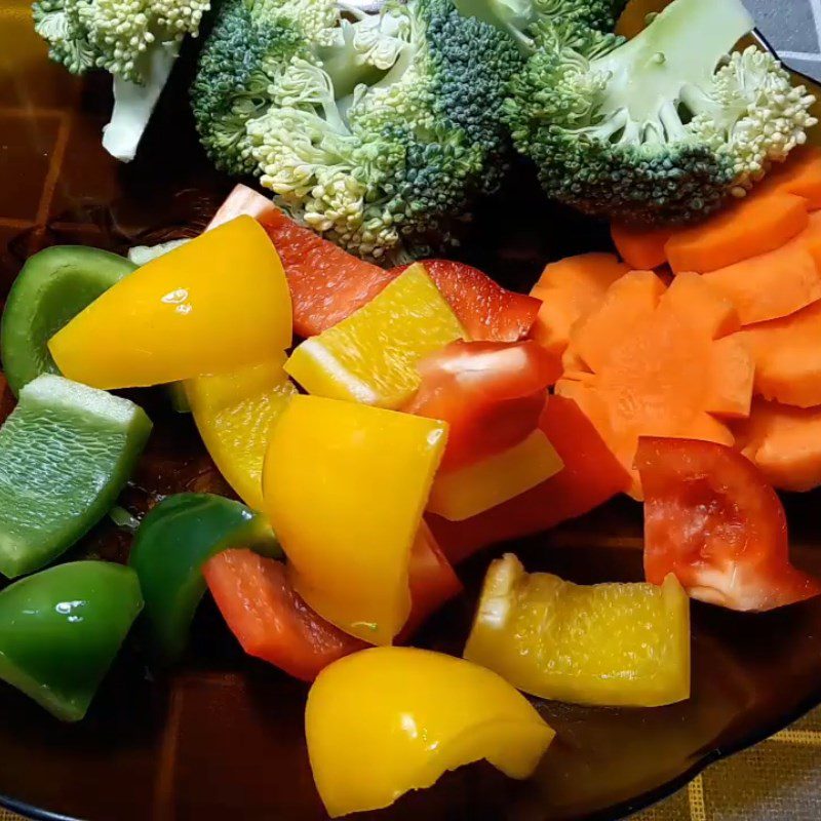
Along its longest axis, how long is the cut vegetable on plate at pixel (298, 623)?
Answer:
4.2 centimetres.
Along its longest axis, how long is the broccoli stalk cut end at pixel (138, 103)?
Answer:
2.7 centimetres.
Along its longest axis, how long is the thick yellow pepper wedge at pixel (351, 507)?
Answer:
4.0 centimetres.
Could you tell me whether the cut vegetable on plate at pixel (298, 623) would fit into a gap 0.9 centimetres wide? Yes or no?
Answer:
No.
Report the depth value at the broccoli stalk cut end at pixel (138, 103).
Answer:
29.2 centimetres.
